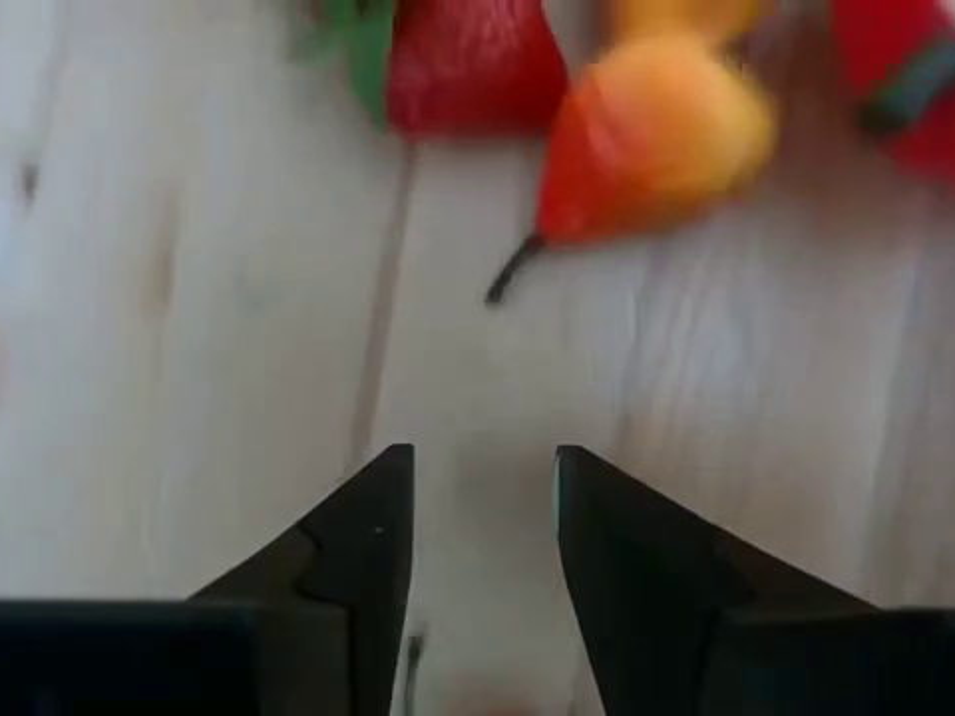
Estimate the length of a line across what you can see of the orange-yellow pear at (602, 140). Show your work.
True size: about 2.3 cm
Opposite edges: (577, 83), (641, 229)
Apparent size = sqrt((641 - 577)^2 + (229 - 83)^2) = 159 px
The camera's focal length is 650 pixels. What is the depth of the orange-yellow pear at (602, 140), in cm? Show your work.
Depth = focal length * true size / apparent size = 650 * 2.3 / 159 = 9.4 cm
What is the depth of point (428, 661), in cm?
11.9
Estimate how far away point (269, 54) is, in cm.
12.2
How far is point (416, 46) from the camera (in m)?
0.09
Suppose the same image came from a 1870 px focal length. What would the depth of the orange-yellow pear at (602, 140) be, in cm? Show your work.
Depth = focal length * true size / apparent size = 1870 * 2.3 / 159 = 27.1 cm
